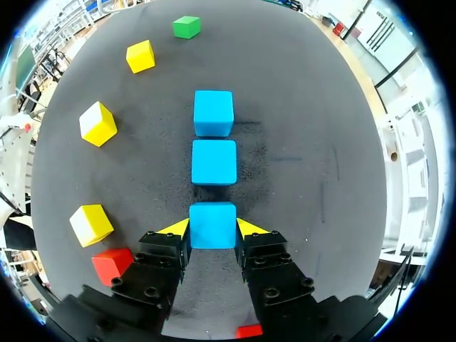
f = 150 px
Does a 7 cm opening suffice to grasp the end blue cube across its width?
yes
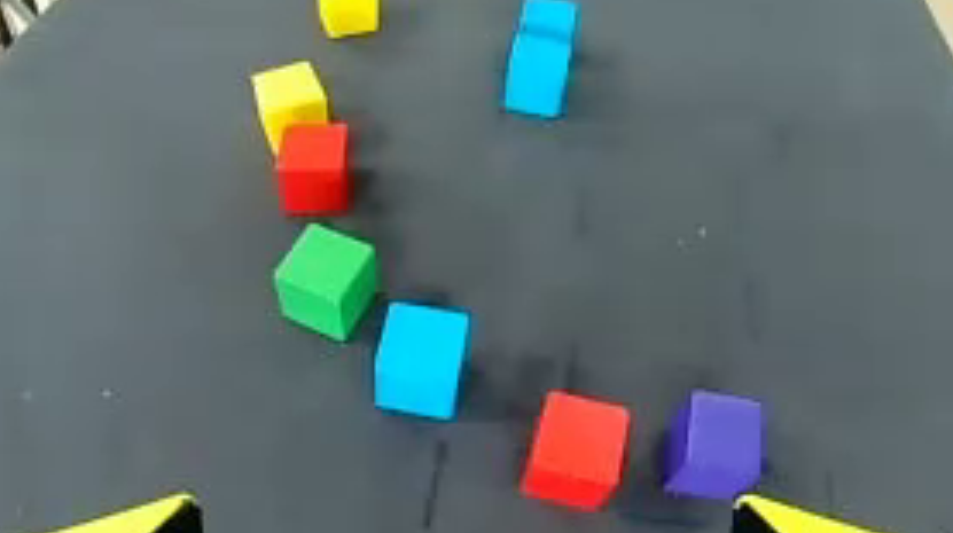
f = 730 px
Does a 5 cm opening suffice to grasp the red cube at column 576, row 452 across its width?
yes
